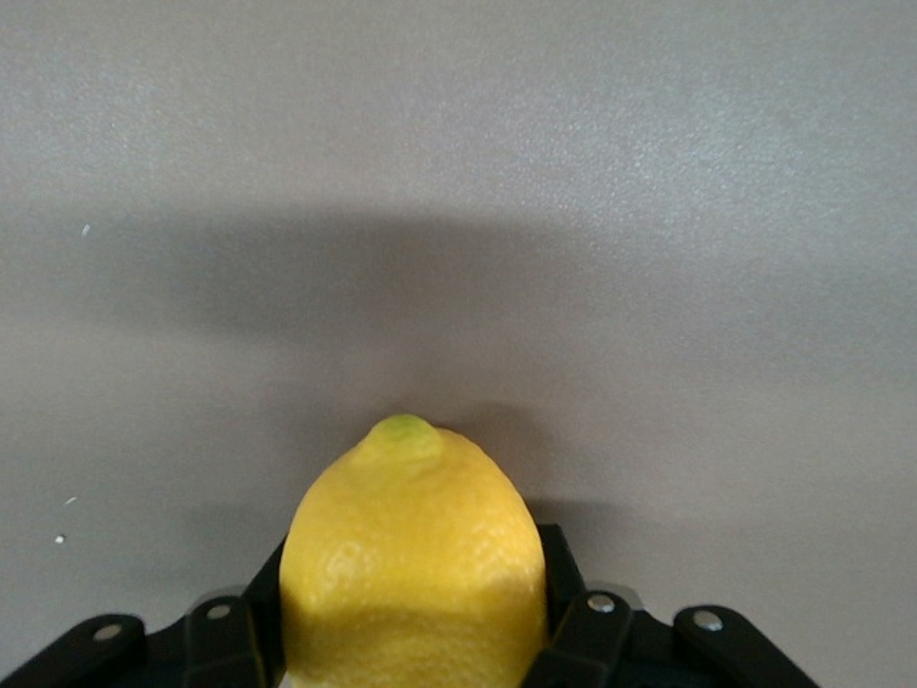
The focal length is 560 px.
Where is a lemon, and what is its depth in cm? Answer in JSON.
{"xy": [411, 565], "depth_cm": 11.1}
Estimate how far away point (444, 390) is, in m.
0.149
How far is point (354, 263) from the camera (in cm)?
14.3
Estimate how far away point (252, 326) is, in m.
0.149
